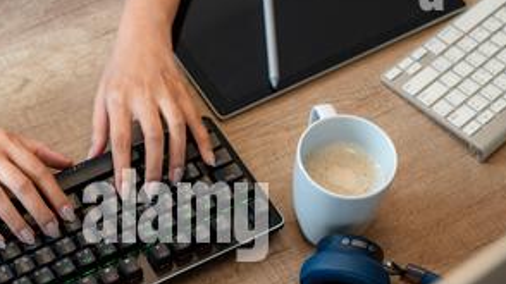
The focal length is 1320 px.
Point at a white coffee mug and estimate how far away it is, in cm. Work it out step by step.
Pixel: (326, 202)
Edge pixels: (315, 243), (353, 116)
Span in pixels = √((353 - 315)² + (243 - 116)²) = 133 px
Real span ≈ 10.8 cm
Distance from the camera = focal length · real span / span in pixels = 1320 · 10.8 / 133 = 107.2 cm
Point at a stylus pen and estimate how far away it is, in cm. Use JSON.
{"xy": [271, 30], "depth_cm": 122.1}
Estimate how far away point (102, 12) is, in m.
1.25
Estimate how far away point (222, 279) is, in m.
1.10
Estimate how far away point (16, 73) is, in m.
1.21
